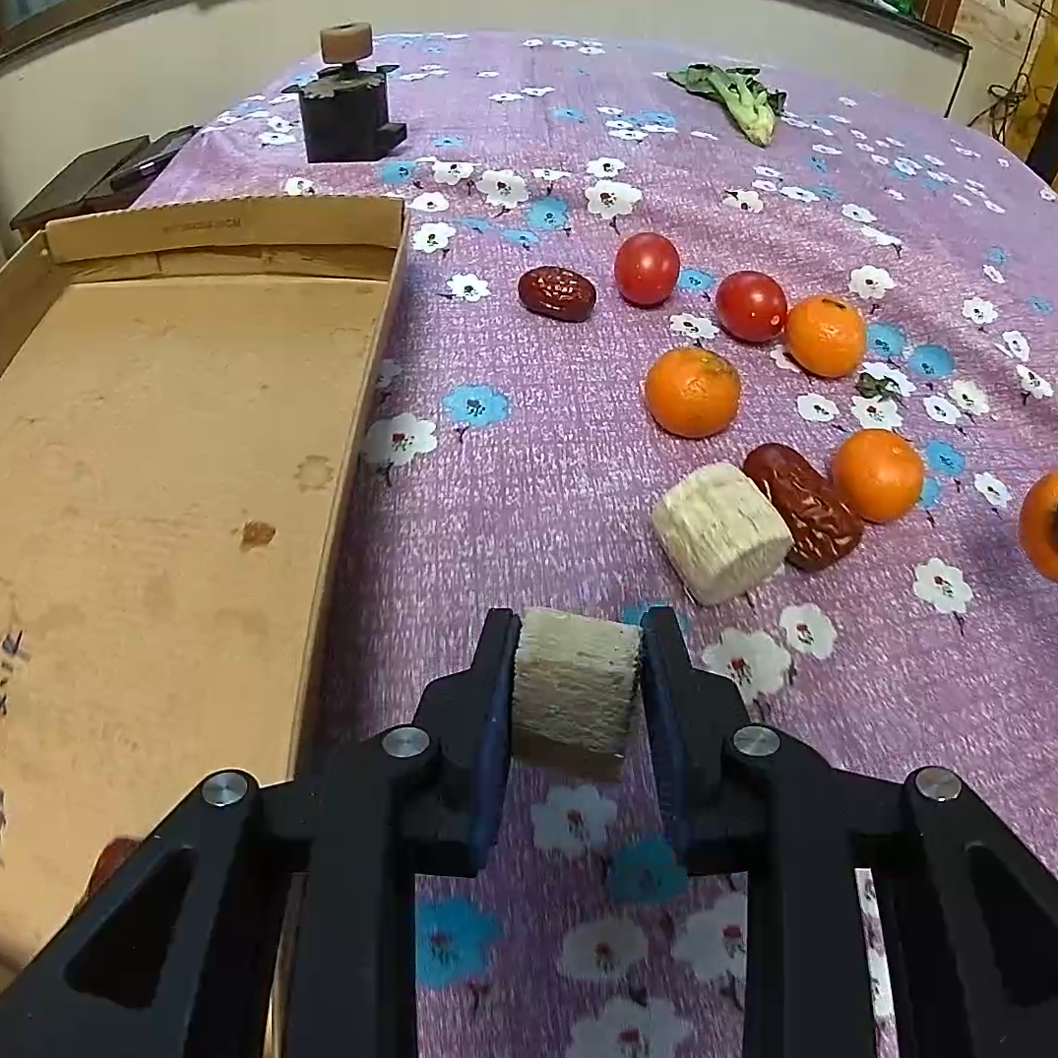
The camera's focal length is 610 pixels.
If a depth map placed the pale cut sugarcane chunk at the distance where the wooden knob really is, would the mapped distance for the pale cut sugarcane chunk be too low or too high?
=> too high
In a depth map from this camera where larger values mean farther, would the pale cut sugarcane chunk have a larger value than the wooden knob?
=> no
If a level laser beam moves upward across the image from its bottom, which of the wooden knob or the pale cut sugarcane chunk does it cross first?
=> the pale cut sugarcane chunk
Counting pixel columns from the left edge, does the wooden knob come before the middle column?
=> yes
If the wooden knob were pushed sideways toward the image's nearest edge, would it go right or left?
=> left
